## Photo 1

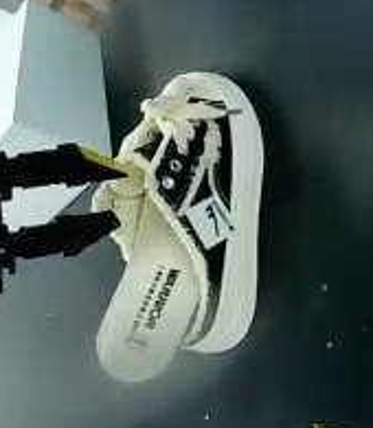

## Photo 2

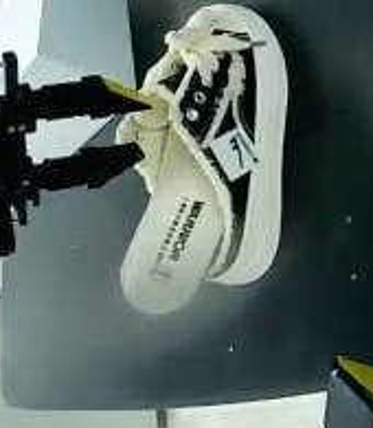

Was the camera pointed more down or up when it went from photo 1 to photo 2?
down
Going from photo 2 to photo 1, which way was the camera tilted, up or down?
up
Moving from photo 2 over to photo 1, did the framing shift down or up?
up
